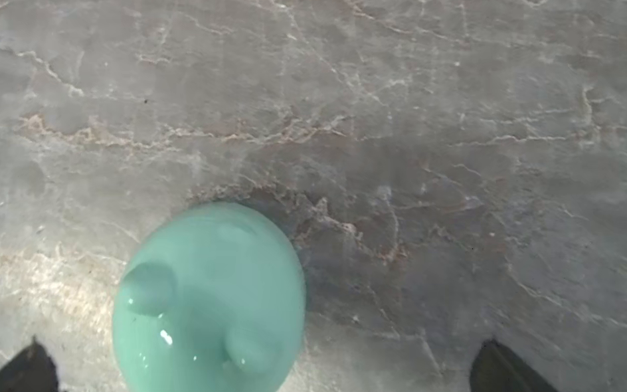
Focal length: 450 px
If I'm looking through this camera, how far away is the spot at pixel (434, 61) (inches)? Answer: approximately 7.3 in
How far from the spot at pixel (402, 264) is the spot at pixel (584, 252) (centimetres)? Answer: approximately 6.8 cm
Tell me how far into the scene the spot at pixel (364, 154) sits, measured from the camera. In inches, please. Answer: approximately 7.2 in
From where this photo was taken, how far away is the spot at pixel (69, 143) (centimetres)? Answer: approximately 17.7 cm
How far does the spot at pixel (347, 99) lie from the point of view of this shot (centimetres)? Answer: approximately 18.3 cm
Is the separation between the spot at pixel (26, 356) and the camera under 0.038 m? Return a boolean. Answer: false
